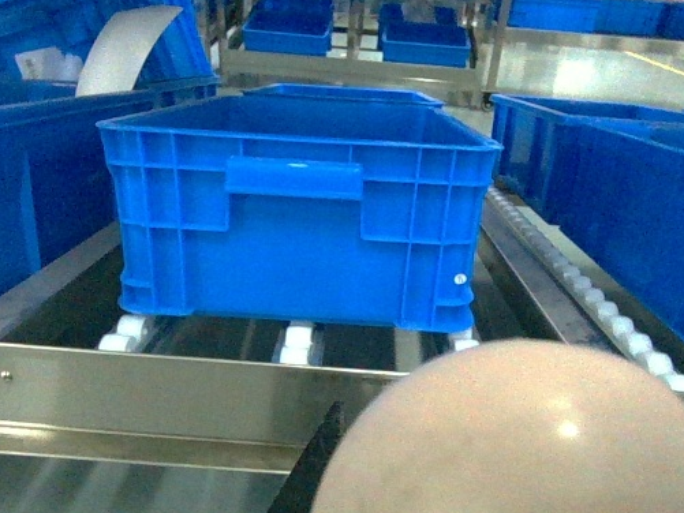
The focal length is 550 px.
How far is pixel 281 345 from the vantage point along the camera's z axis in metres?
0.466

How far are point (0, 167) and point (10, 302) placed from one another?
0.361 ft

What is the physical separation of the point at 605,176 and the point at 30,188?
648 millimetres

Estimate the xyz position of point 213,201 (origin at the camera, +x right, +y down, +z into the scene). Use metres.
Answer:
(-0.101, -0.043, 0.437)

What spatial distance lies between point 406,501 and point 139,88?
856 mm

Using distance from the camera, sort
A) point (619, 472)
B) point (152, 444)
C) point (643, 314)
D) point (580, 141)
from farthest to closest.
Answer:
point (580, 141) → point (643, 314) → point (152, 444) → point (619, 472)

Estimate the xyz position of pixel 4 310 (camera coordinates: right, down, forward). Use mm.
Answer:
(-265, 43, 430)

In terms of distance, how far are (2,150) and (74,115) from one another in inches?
4.80

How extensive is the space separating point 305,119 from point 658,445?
0.819 m

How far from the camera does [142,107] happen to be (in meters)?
0.753

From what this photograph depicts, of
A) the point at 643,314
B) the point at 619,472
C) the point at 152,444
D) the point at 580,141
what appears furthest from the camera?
the point at 580,141

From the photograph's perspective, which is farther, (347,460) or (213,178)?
(213,178)

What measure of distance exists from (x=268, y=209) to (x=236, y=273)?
0.212 ft

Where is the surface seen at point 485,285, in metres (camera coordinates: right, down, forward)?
(0.172, 0.036, 0.660)

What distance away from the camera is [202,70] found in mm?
1110

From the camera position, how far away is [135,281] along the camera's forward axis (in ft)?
1.522

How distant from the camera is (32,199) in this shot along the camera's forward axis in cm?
48.8

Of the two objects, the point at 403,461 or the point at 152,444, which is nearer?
the point at 403,461

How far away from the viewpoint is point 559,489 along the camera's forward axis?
0.216ft

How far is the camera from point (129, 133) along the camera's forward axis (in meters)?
0.420

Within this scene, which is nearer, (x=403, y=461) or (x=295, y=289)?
(x=403, y=461)

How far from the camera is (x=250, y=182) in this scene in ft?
1.358

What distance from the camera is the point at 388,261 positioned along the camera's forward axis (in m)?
0.451
